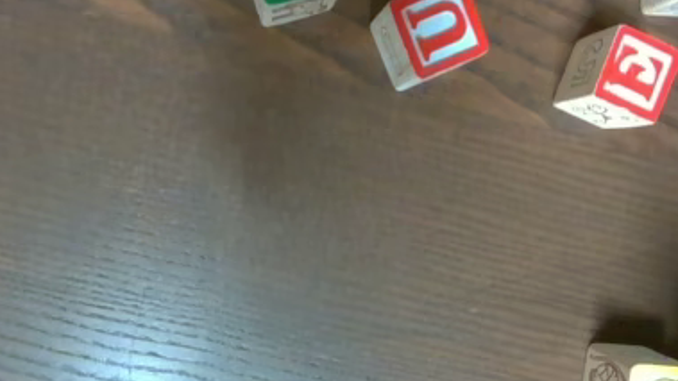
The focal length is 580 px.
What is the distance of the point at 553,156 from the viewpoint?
0.256 m

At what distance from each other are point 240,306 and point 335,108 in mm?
90

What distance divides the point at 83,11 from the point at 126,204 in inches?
2.97

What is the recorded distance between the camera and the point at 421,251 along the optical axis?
0.810 feet

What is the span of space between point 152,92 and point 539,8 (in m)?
0.164

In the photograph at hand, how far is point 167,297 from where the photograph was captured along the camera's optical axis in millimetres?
229

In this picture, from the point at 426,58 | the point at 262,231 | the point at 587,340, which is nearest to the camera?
the point at 426,58

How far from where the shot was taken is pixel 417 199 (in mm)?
246

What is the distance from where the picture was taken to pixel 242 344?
23.5 centimetres

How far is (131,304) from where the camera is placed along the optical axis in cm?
22.7

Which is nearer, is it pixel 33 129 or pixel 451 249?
pixel 33 129

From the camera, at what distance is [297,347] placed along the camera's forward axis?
0.239 m

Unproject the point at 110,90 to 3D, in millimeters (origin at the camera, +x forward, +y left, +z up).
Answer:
(224, 89, 39)

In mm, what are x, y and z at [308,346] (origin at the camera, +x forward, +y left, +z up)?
(239, 13, -65)

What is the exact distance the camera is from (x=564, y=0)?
25.5 cm

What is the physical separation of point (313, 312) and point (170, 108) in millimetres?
101

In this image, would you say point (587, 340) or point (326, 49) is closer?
point (326, 49)

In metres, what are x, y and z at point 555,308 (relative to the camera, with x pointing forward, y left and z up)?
(0.258, -0.095, -0.052)

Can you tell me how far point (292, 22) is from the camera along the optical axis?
0.235 metres

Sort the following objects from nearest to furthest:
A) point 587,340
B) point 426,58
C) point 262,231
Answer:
point 426,58, point 262,231, point 587,340

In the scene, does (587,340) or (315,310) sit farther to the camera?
(587,340)

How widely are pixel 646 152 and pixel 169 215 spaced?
0.684 feet

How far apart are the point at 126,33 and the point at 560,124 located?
0.183 meters
